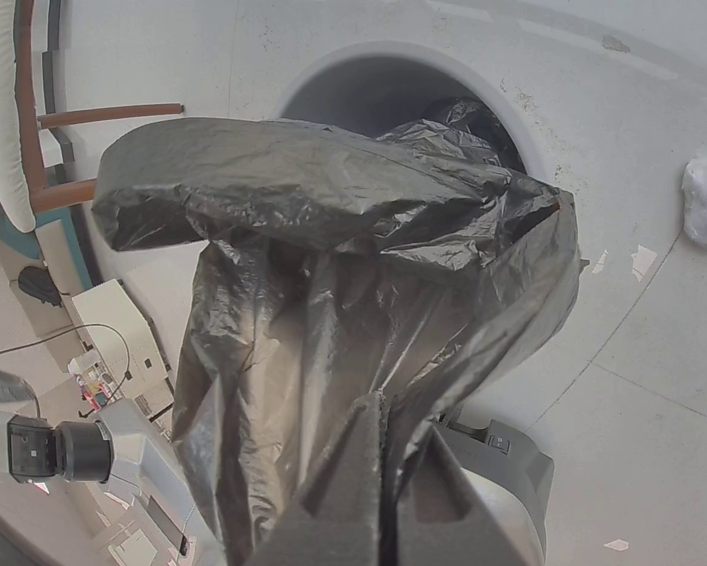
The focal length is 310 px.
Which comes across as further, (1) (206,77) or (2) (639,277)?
(1) (206,77)

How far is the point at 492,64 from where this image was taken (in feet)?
0.944

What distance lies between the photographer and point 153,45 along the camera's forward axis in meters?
0.633

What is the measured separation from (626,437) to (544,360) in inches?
9.09

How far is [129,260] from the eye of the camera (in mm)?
1501

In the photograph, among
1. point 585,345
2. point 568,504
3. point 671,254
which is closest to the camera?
point 671,254

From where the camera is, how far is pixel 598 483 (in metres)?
0.468

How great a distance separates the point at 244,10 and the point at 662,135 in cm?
68.6

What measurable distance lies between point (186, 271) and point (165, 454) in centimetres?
82.1

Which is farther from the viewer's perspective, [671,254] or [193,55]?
[193,55]

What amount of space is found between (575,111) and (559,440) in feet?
1.792

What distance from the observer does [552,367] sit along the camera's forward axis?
42.2 centimetres

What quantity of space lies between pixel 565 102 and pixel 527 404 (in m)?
0.474

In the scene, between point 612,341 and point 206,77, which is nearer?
point 612,341

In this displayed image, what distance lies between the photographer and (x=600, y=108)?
0.243 meters

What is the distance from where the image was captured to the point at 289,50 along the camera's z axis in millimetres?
427

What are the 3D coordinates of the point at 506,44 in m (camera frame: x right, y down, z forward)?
(0.172, -0.270, 0.267)

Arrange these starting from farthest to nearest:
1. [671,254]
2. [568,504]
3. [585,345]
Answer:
[568,504]
[585,345]
[671,254]

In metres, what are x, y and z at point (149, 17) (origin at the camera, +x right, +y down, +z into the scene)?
(-0.604, -0.705, 0.604)

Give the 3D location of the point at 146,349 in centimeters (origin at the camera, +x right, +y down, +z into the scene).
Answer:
(-122.5, 41.6, 169.5)

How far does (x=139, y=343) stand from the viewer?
64.44 inches

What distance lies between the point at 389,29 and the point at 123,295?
2045 millimetres

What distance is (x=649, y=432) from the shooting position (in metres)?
0.364
